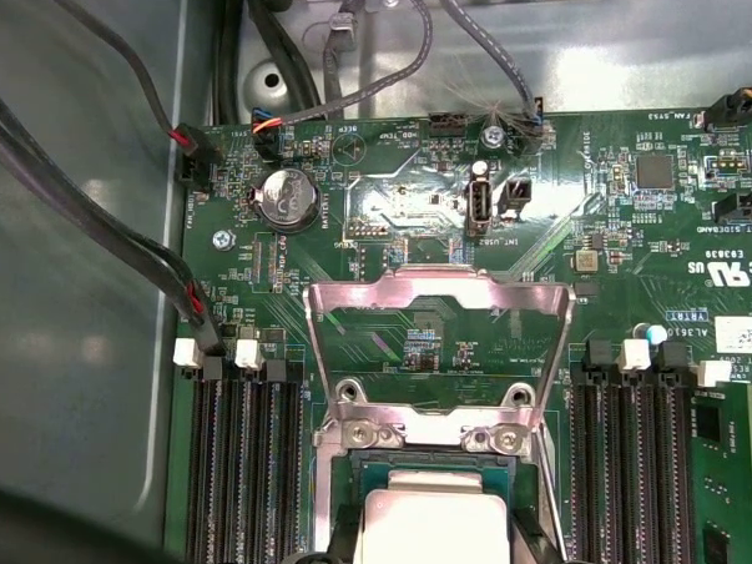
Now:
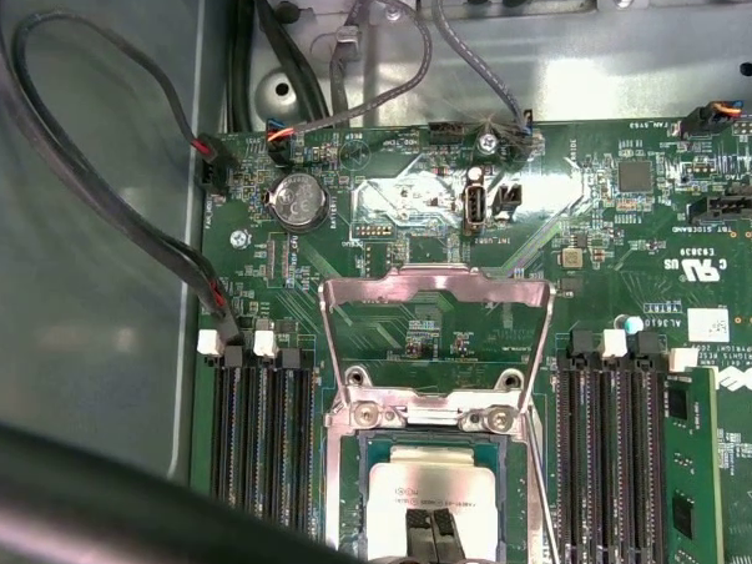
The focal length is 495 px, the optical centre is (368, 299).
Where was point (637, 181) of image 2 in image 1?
[657, 177]
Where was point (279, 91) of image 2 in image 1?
[269, 82]
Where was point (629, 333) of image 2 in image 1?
[652, 344]
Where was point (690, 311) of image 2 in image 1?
[717, 319]
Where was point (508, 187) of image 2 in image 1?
[516, 183]
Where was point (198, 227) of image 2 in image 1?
[179, 227]
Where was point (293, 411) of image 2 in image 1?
[280, 428]
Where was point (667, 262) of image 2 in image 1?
[692, 265]
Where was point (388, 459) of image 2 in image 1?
[386, 485]
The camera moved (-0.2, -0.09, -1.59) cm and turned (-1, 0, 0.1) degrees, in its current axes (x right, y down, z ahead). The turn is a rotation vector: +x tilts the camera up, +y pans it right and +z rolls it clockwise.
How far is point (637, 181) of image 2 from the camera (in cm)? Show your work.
In image 1: (657, 177)
Lens distortion: small
With the camera's turn undone = (657, 177) rotated by (1, 0, -0.1) degrees = (658, 167)
Disparity in x = 658 - 637 = 21 px
Pixels from centre = 658 - 368 = 290 px
Depth = (focal length * move right - pixels from centre * move ahead) / disparity = (495 * (-0.2) - 290 * (-1.59)) / 21 = (-99 - (-461.1)) / 21 = 362.1 / 21 = 17.2 cm
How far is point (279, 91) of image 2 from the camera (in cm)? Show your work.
In image 1: (269, 82)
Lens distortion: small
With the camera's turn undone = (269, 82) rotated by (1, 0, -0.1) degrees = (268, 72)
Disparity in y = 72 - 91 = -19 px
Pixels from centre = 72 - 299 = -227 px
Depth = (focal length * move down - pixels from centre * move ahead) / disparity = (495 * (-0.09) - (-227) * (-1.59)) / (-19) = (-44.55 - 360.93) / (-19) = -405.48 / (-19) = 21.3 cm
